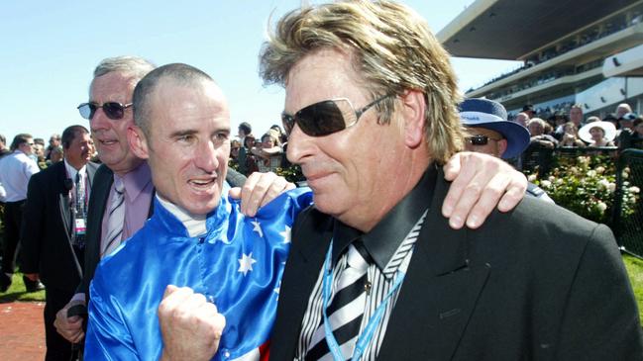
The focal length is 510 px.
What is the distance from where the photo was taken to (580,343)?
1439mm

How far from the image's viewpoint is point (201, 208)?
7.78ft

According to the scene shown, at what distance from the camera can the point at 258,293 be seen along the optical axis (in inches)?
90.4

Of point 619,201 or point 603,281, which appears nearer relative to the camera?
point 603,281

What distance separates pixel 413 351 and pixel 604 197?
774 centimetres

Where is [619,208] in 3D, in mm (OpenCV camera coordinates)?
(4518, 420, 7781)

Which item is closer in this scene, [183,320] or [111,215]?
[183,320]

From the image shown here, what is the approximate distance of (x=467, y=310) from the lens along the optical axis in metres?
1.54

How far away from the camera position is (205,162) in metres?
2.35

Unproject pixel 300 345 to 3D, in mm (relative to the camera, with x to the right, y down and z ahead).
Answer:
(-80, 638, 1980)

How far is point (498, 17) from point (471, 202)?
52.8 meters

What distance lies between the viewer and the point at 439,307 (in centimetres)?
158

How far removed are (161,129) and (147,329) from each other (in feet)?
2.90

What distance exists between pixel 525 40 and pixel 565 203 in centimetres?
5735

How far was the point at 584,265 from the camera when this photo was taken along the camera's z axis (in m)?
1.47

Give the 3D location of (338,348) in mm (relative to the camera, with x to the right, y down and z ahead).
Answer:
(58, 583, 1777)

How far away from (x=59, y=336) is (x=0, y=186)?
5.77 meters

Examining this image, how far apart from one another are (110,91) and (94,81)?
0.17 m

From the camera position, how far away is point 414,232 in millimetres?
1825

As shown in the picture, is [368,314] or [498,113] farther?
[498,113]

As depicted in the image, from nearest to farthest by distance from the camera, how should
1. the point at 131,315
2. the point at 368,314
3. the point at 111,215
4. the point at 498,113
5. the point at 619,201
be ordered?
the point at 368,314 → the point at 131,315 → the point at 111,215 → the point at 498,113 → the point at 619,201

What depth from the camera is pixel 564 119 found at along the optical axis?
1569cm

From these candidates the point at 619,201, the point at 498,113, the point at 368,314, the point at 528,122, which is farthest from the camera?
the point at 528,122
